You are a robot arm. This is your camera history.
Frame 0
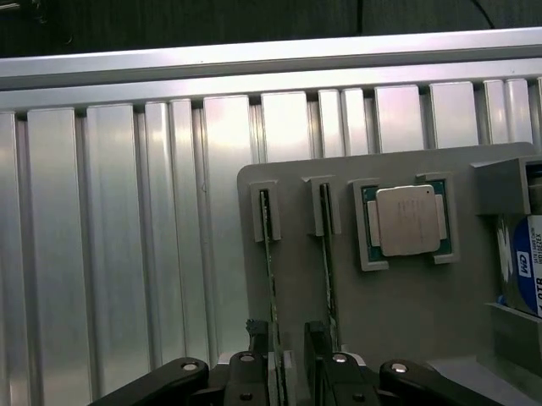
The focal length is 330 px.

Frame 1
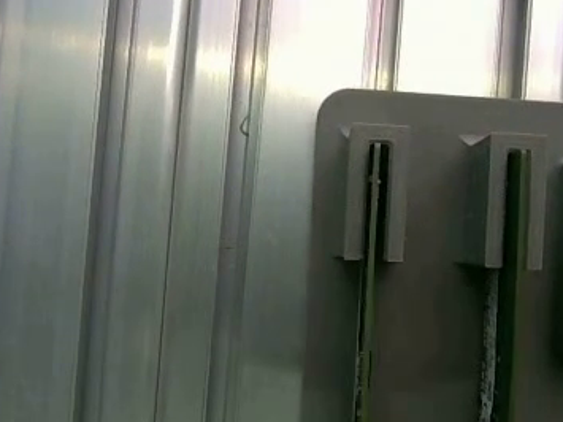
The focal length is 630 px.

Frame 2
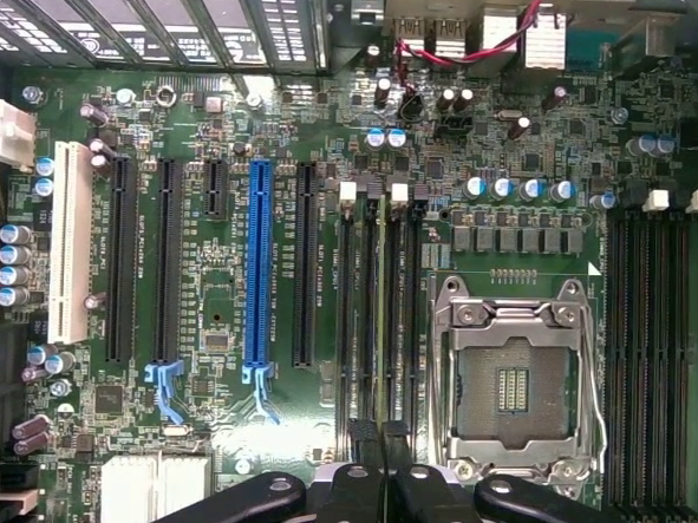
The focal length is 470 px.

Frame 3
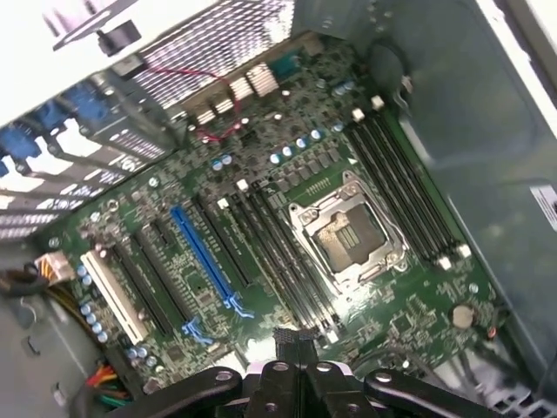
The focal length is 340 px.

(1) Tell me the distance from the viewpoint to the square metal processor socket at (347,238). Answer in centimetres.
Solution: Somewhere near 30.4 centimeters.
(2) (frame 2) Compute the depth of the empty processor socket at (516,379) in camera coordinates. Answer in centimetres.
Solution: 21.0 centimeters.
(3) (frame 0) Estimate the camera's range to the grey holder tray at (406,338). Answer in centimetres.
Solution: I'd estimate 21.9 centimeters.
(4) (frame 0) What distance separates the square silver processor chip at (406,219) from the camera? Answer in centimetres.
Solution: Around 20.8 centimeters.
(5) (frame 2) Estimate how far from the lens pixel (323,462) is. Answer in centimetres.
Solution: Approximately 21.1 centimeters.
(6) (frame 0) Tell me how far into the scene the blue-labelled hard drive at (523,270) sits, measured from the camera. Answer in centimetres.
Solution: Close to 19.7 centimeters.
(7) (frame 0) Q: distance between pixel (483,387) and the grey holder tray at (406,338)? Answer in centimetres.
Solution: 4.7 centimeters or so.
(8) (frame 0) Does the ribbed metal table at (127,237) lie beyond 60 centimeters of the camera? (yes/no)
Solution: no
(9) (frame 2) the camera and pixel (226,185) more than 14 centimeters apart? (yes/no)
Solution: yes
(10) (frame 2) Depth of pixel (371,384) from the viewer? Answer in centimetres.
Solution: The depth is 21.0 centimeters.
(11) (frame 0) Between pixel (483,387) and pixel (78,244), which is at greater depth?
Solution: Pixel (78,244), it's more distant.
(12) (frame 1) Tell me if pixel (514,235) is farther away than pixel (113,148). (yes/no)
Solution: no
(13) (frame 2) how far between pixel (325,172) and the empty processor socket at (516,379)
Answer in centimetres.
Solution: That's roughly 12.9 centimeters.
